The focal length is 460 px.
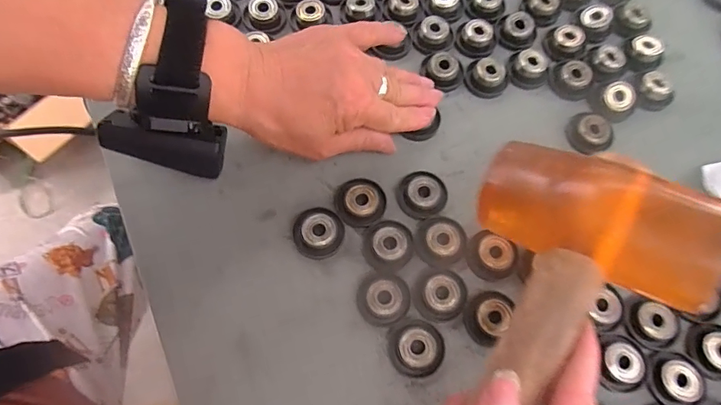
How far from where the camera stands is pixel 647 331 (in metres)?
0.28

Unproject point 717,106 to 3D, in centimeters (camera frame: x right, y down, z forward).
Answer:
(27.5, -7.4, 35.6)

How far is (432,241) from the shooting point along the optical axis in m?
0.30

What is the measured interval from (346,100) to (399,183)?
0.08m

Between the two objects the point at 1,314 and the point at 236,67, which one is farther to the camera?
the point at 1,314

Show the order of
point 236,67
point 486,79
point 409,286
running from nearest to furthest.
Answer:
point 236,67
point 409,286
point 486,79

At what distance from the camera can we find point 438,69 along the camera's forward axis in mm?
344

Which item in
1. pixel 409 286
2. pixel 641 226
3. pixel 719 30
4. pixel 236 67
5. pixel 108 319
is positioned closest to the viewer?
pixel 641 226

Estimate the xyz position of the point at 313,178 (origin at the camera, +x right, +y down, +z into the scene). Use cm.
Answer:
(-3.1, -1.6, 31.3)

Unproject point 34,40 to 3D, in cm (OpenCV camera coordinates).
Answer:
(-13.9, -6.9, 19.8)

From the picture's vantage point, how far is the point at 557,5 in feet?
1.23

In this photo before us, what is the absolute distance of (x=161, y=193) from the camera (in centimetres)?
30.6

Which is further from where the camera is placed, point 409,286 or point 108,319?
point 108,319

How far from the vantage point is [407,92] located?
0.31 meters

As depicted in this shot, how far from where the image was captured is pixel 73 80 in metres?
0.22

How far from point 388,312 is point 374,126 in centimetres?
11.5

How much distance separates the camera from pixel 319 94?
264 mm

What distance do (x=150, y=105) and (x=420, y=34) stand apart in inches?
8.34

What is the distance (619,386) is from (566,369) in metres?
0.09

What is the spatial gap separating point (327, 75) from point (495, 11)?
184 mm

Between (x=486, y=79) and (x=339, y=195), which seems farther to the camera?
(x=486, y=79)

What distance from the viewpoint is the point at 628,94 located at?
1.109ft
